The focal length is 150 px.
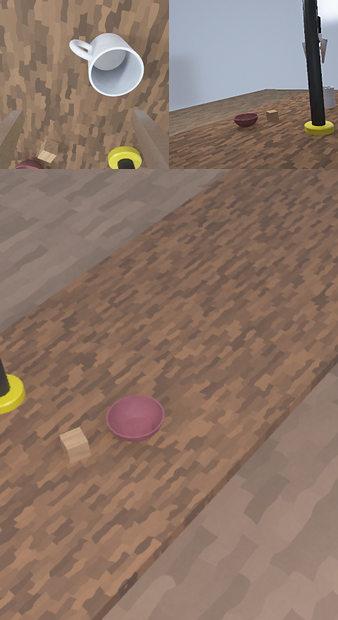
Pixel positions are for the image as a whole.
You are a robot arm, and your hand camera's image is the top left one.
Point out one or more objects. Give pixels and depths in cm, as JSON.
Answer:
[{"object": "block", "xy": [48, 150], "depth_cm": 38.4}, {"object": "mug", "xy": [111, 64], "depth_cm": 30.3}]

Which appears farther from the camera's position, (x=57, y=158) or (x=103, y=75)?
(x=57, y=158)

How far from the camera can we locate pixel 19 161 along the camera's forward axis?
46.3cm

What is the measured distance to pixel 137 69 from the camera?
227 millimetres

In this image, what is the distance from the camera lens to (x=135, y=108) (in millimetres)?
360

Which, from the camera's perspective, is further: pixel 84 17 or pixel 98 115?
pixel 98 115

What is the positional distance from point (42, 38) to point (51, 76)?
0.260 feet

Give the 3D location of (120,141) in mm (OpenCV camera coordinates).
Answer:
(97, 152, 412)

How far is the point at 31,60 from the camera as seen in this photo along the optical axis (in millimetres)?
303

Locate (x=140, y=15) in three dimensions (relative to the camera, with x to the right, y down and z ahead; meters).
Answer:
(0.095, -0.119, 0.264)

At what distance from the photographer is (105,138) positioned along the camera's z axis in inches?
16.06

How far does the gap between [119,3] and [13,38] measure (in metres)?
0.199

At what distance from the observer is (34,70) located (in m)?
0.314

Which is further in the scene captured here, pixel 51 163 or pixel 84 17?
pixel 51 163

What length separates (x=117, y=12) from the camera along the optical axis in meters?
0.261

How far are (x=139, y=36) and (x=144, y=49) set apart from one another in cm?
2.7

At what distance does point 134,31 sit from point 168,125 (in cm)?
25.2

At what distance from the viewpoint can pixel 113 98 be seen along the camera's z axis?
0.347 metres
